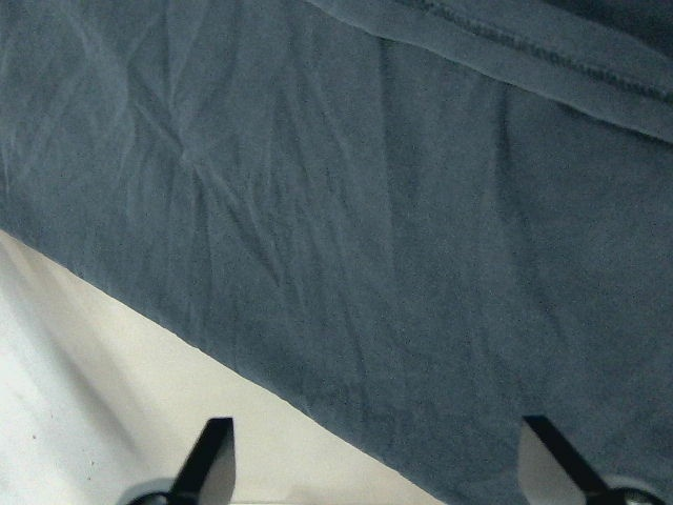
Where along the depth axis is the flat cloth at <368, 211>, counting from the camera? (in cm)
24.8 cm

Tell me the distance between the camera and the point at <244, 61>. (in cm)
25.0 cm

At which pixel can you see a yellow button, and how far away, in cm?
I don't see a yellow button.

